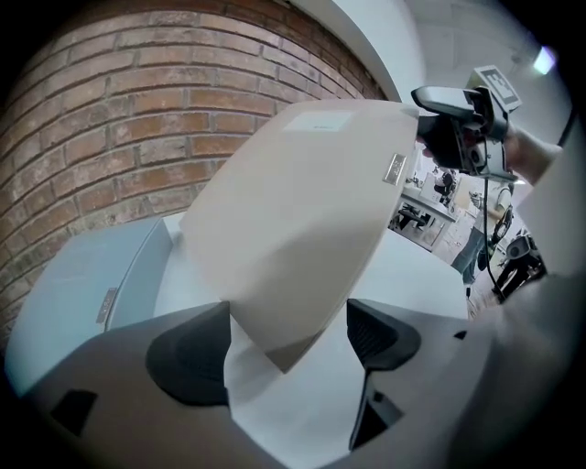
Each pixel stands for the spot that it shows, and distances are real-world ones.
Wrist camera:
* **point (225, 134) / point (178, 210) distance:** 9.1 inches
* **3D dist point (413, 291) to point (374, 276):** 3.0 inches
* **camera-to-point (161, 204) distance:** 10.5 inches
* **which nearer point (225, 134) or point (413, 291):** point (413, 291)
